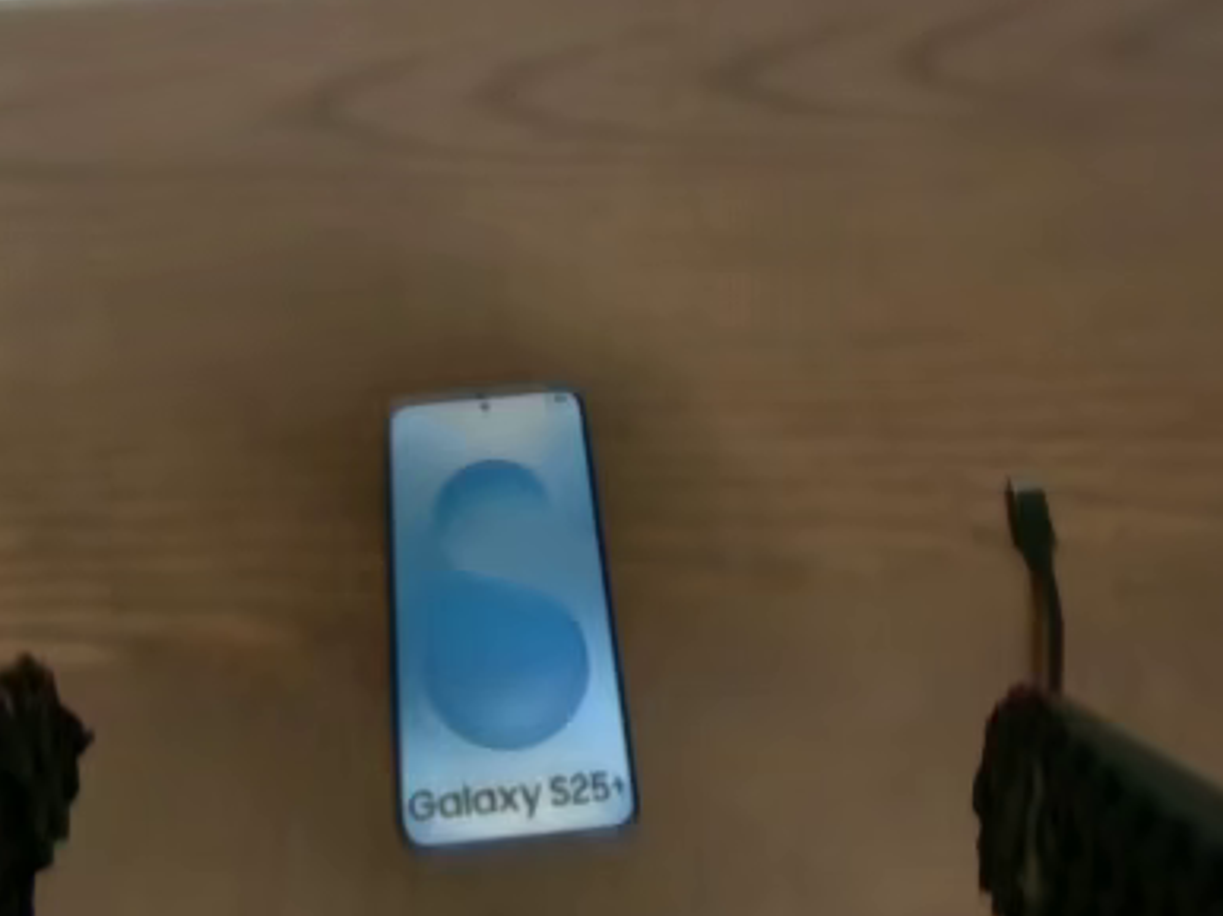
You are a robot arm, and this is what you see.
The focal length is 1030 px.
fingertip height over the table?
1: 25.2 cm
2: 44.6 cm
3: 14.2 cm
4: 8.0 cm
1

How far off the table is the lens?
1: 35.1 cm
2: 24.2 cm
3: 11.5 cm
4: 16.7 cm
1

